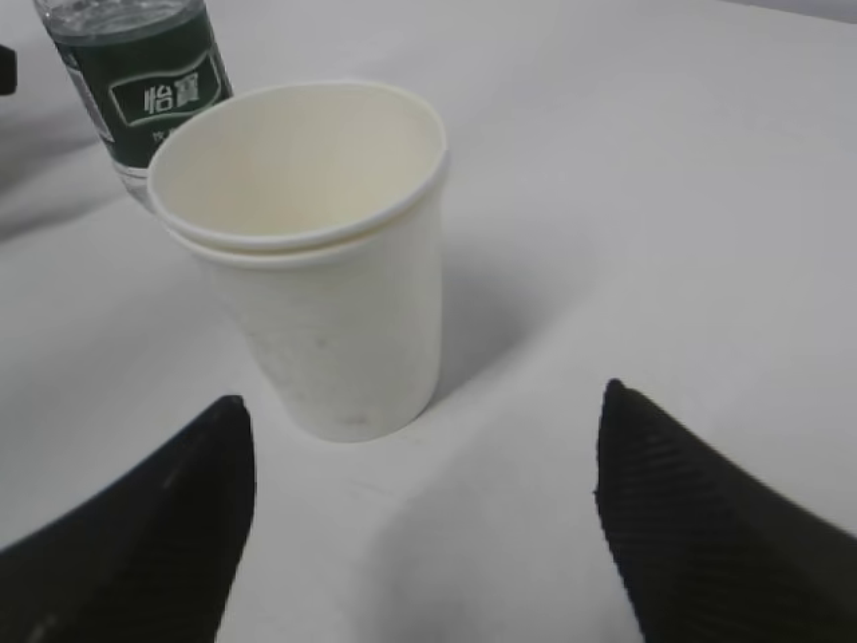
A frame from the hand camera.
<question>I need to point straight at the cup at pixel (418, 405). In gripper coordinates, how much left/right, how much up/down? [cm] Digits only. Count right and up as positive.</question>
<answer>-0.1, -4.1</answer>
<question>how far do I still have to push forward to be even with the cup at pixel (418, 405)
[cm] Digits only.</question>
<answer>7.1</answer>
